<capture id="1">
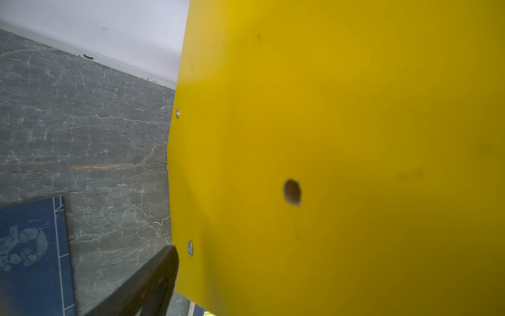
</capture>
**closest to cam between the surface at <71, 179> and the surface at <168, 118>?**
the surface at <71, 179>

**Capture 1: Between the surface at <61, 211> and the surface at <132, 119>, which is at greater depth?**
the surface at <132, 119>

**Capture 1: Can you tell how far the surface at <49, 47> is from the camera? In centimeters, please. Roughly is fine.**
30 cm

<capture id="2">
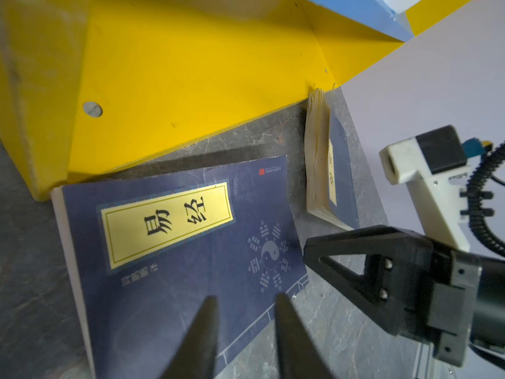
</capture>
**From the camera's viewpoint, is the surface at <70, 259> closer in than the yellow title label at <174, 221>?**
yes

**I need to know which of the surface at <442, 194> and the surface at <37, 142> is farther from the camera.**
the surface at <442, 194>

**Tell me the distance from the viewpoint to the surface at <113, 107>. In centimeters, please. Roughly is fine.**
13 cm

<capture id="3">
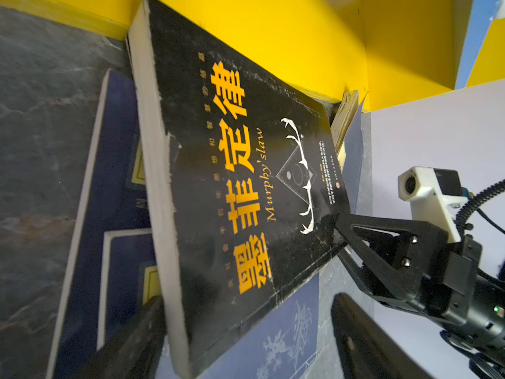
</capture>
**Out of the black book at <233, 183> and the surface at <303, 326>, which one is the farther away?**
the surface at <303, 326>

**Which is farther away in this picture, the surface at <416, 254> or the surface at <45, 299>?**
the surface at <416, 254>

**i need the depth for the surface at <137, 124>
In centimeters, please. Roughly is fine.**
10 cm

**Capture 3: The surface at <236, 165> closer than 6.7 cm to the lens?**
no

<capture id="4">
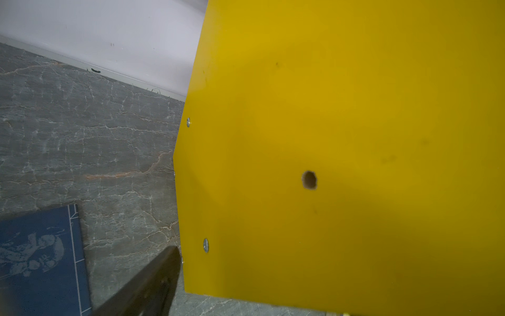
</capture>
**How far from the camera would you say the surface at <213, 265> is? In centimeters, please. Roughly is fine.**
14 cm

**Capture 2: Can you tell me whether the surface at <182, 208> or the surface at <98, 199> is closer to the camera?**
the surface at <98, 199>

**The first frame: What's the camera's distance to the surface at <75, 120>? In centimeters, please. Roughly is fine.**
27 cm

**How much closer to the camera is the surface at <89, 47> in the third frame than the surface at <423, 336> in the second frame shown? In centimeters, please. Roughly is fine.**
6 cm

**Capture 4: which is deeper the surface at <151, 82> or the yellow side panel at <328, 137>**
the surface at <151, 82>

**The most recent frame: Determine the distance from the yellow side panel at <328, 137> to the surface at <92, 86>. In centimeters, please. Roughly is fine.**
43 cm

